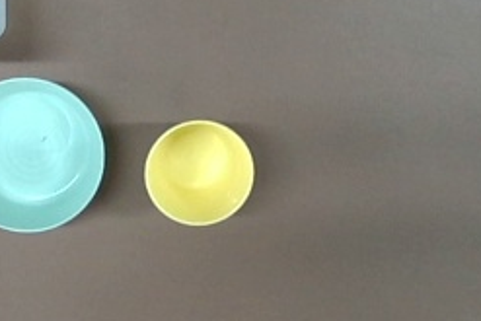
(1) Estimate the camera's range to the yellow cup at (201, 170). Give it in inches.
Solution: 24.1 inches or so.
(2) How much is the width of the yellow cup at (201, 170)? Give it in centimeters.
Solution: About 8.4 centimeters.
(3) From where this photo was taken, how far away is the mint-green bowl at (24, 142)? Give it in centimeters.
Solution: About 61.7 centimeters.
